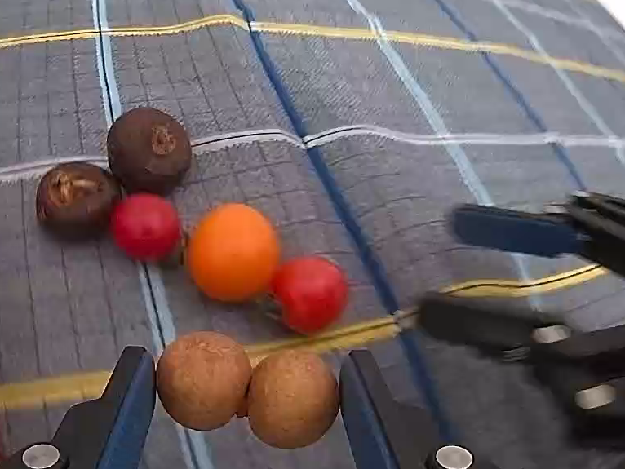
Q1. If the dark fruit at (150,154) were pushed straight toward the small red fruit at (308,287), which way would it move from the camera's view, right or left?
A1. right

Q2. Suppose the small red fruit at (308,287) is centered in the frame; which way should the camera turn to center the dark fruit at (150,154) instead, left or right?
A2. left

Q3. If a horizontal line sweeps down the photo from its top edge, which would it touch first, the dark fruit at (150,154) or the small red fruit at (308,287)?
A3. the dark fruit

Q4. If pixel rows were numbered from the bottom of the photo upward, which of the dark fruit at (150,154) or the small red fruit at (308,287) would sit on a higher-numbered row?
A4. the dark fruit

